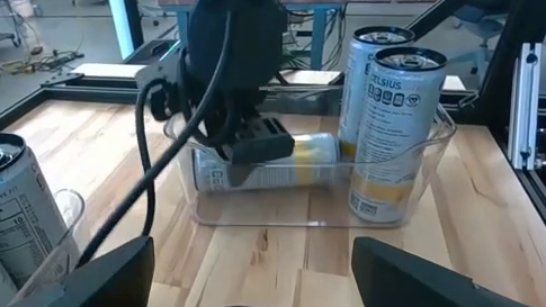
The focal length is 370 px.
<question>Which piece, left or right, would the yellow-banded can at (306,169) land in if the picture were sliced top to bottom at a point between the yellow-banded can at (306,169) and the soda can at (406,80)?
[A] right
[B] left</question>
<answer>[B]</answer>
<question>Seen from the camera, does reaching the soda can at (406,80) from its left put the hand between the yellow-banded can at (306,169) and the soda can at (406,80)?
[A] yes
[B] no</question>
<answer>[A]</answer>
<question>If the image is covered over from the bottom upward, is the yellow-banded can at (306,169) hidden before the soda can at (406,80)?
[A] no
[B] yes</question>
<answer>[B]</answer>
